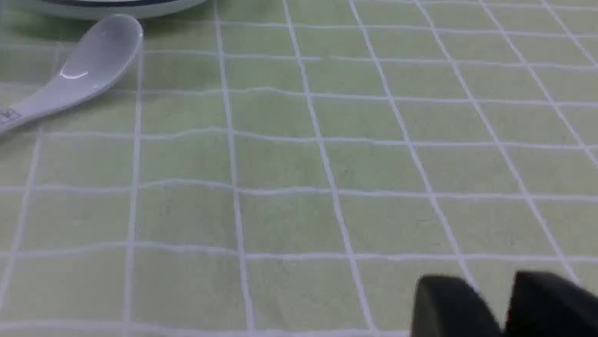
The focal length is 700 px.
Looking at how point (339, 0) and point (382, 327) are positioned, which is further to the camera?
point (339, 0)

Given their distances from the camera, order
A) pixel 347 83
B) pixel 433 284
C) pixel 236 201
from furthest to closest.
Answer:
pixel 347 83, pixel 236 201, pixel 433 284

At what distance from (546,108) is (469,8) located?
0.12 meters

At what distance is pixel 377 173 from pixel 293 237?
64mm

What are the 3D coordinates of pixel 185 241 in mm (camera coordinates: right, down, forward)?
(-48, 31, 296)

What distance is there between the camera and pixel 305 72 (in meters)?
0.41

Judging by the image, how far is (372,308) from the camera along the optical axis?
286mm

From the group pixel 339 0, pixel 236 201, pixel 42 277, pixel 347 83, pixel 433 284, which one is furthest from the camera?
pixel 339 0

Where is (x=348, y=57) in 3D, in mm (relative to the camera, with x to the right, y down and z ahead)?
(30, -67, 427)

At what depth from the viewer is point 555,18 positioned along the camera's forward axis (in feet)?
1.65

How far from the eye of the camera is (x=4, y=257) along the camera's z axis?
27.4 cm

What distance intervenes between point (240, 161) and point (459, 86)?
15.1cm

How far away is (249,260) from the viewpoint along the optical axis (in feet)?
0.96

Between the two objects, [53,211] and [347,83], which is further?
[347,83]

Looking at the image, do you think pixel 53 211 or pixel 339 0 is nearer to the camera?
pixel 53 211

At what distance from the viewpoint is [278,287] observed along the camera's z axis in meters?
0.29

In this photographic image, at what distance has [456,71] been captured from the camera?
431 mm

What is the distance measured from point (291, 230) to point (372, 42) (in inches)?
7.03

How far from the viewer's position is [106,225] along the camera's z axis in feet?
0.97

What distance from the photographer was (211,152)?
34.2 centimetres

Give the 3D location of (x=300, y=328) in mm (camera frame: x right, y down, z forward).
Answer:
(0, 61, 273)

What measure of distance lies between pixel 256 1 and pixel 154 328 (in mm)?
268

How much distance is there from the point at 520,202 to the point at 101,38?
232 mm
